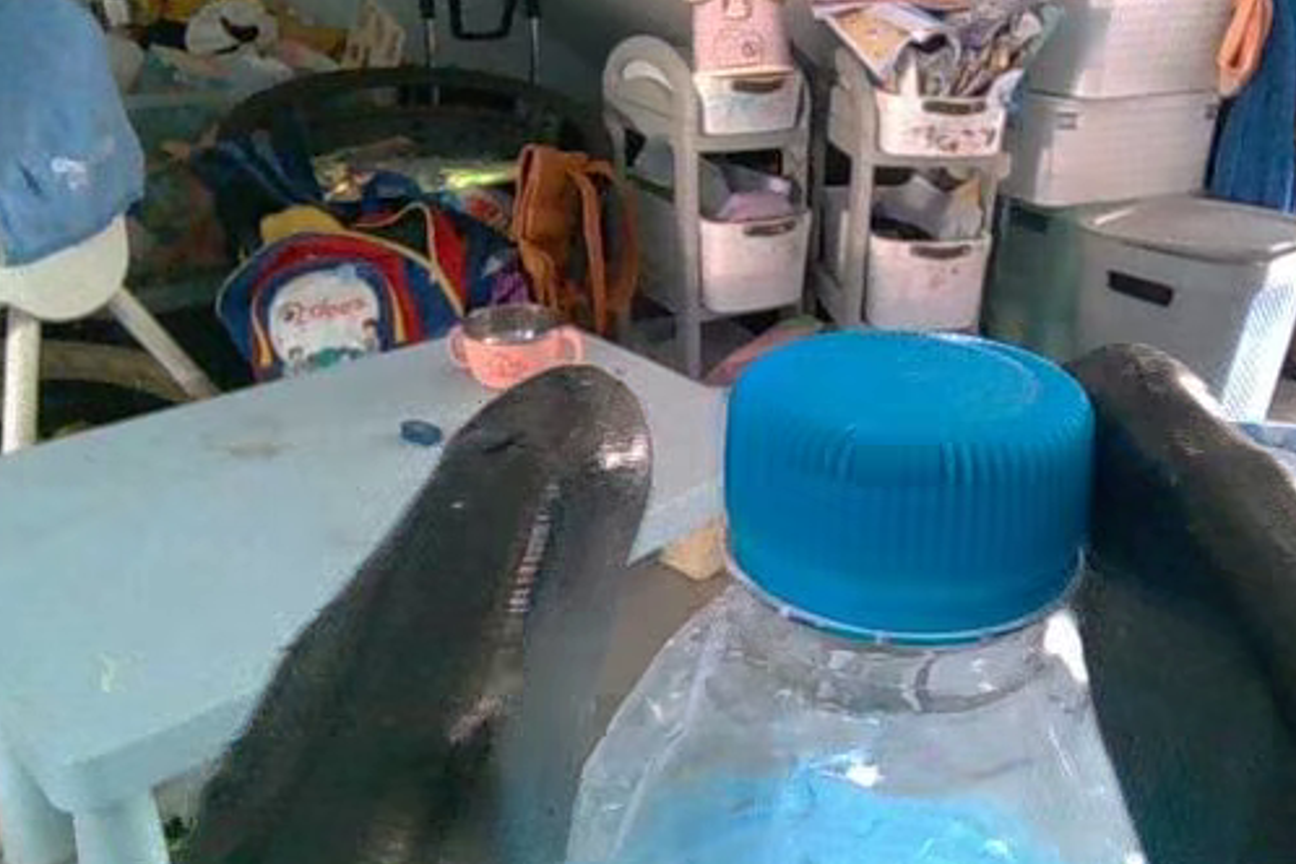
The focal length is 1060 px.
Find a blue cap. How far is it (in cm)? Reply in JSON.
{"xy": [909, 472], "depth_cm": 7.9}
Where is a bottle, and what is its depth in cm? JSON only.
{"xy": [852, 784], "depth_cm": 9.7}
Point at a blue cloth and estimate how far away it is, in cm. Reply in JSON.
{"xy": [35, 160], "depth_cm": 119.2}
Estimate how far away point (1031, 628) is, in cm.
8.7
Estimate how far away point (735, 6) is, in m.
1.55
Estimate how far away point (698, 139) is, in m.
1.60
